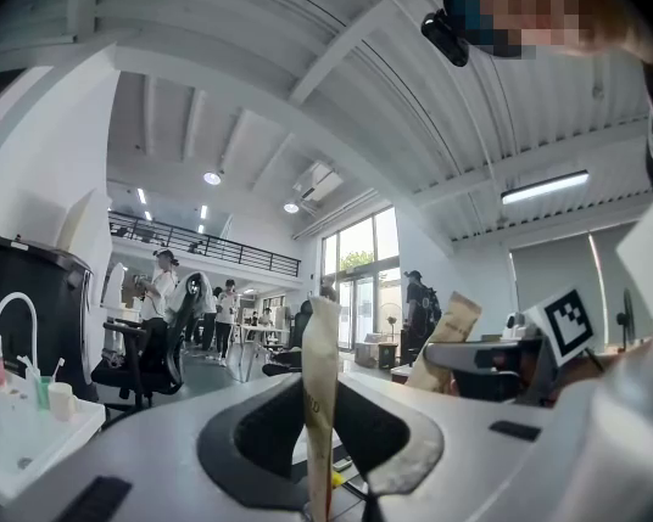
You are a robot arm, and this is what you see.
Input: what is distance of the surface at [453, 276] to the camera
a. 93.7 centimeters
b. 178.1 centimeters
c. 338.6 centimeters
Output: c. 338.6 centimeters
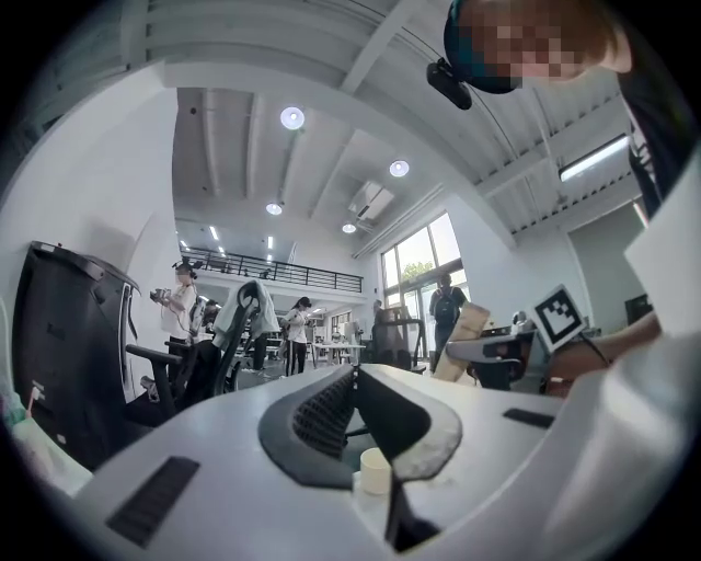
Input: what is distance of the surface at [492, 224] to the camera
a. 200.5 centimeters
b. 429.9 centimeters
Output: a. 200.5 centimeters
